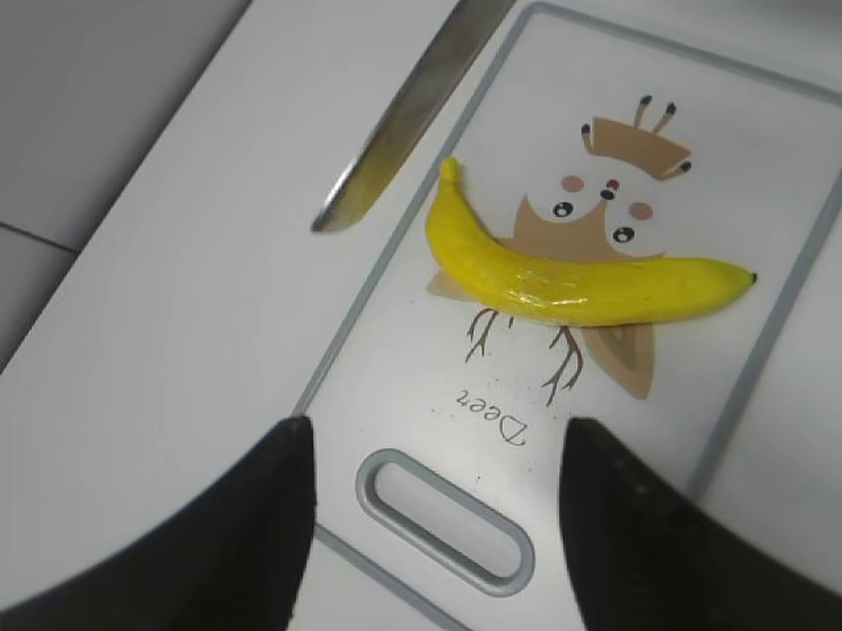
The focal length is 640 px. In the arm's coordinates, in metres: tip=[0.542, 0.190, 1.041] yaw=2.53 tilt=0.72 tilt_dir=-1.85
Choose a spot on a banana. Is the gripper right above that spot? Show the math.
Banana: at (545, 289)
Where the gripper would land: (558, 497)
Gap right in the image ≈ 0.003 m
Gap up in the image ≈ 0.106 m
Image right, in the arm's axes = (cos(yaw), sin(yaw)) = (cos(2.53), sin(2.53)) = (-0.819, 0.574)
Image up, in the arm's axes = (-sin(yaw), cos(yaw)) = (-0.574, -0.819)
Move = gap right × image right + gap up × image up = 0.003 × (-0.819, 0.574) + 0.106 × (-0.574, -0.819) = (-0.063, -0.085) m
New position = tip + move = (0.542, 0.190) + (-0.063, -0.085) = (0.479, 0.105) m
Distance to move = √((-0.063)² + (-0.085)²) = 0.106 m
Lined up (within 0.02 m)? 0.106 ≥ 0.02, so no
